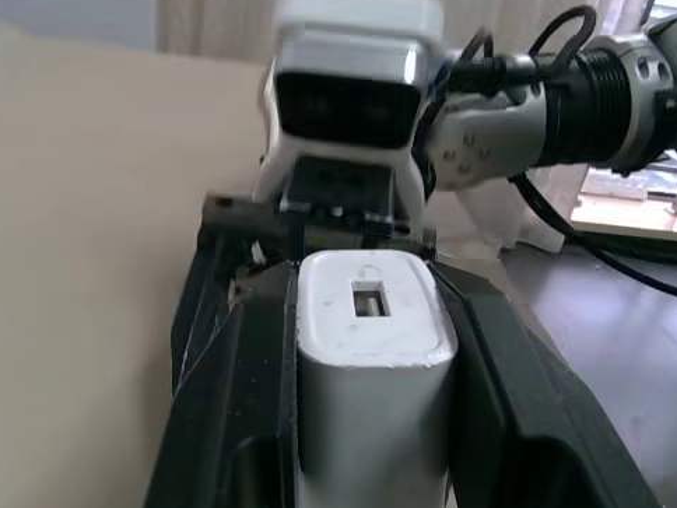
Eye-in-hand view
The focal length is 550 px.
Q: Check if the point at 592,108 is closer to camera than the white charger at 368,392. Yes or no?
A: No
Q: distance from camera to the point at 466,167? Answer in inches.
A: 10.2 in
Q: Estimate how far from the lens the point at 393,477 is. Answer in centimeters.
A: 7.8 cm
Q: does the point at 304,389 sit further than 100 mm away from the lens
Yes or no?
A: No
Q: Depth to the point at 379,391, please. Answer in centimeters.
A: 7.3 cm
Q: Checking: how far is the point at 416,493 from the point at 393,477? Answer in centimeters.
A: 0.5 cm
